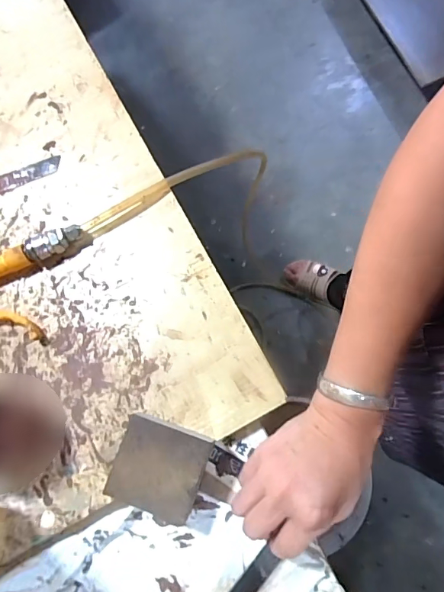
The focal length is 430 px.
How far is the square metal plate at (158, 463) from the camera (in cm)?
34.7
